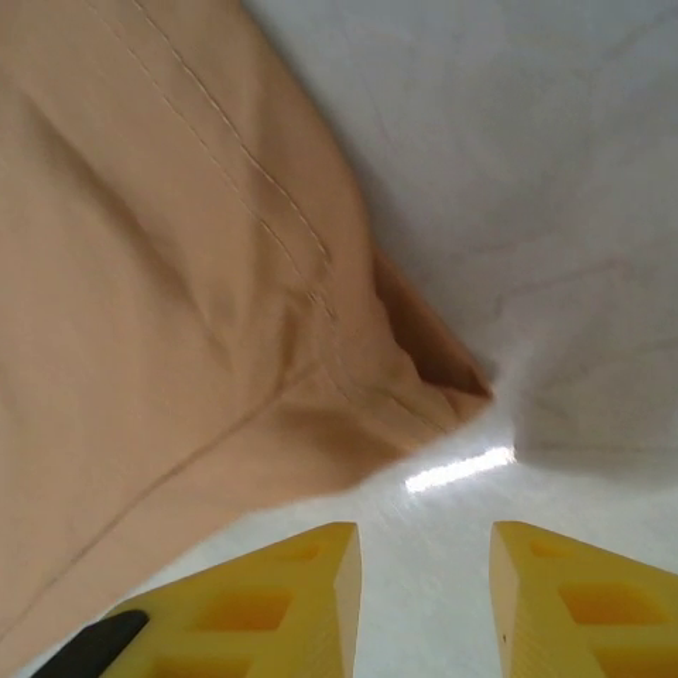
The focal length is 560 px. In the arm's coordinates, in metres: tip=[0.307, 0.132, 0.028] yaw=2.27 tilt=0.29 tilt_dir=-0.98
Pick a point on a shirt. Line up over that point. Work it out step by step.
Shirt: pixel (139, 283)
Going straight down, the gripper lands at: (449, 481)
Gap right in the picture ≈ -0.061 m
Gap up in the picture ≈ 0.037 m
Picture right, in the arm's axes = (cos(yaw), sin(yaw)) = (cos(2.27), sin(2.27)) = (-0.644, 0.765)
Picture up, in the arm's axes = (-sin(yaw), cos(yaw)) = (-0.765, -0.644)
Move = gap right · picture right + gap up · picture up = -0.061 · (-0.644, 0.765) + 0.037 · (-0.765, -0.644) = (0.011, -0.070) m
New position = tip + move = (0.307, 0.132) + (0.011, -0.070) = (0.318, 0.062) m
Distance to move = √(0.011² + (-0.070)²) = 0.071 m
Lined up to begin with (within 0.02 m)? 0.071 ≥ 0.02, so no
